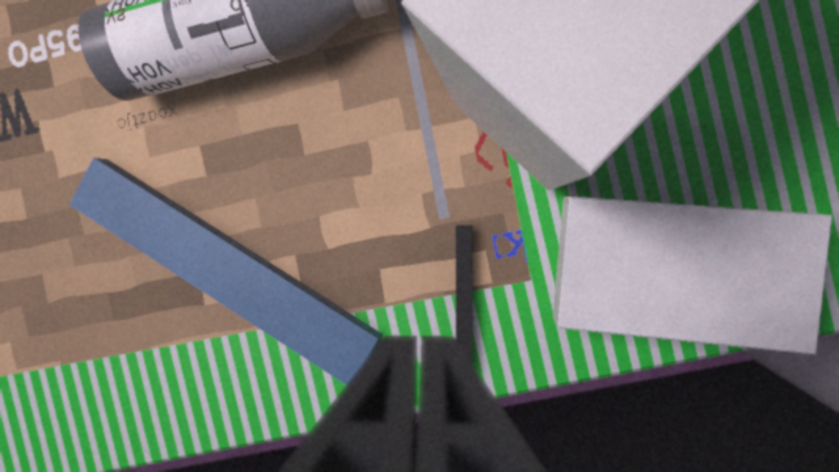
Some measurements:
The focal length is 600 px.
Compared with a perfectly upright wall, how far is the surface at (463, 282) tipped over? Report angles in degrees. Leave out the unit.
90
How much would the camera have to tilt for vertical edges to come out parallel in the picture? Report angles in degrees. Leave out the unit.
81
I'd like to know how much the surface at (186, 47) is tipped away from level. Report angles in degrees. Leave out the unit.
36
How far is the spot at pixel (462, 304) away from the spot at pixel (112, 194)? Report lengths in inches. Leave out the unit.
8.1
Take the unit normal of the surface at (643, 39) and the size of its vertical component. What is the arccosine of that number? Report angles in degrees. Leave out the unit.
0
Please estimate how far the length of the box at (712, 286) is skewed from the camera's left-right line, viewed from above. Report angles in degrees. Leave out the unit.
4
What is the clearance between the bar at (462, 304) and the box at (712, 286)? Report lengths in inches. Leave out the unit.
1.7
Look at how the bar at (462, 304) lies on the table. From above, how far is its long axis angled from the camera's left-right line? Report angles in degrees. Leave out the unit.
90
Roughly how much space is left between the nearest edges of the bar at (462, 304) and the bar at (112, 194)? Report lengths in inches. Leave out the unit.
1.6
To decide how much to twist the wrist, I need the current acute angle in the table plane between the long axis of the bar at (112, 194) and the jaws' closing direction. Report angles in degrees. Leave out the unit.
31
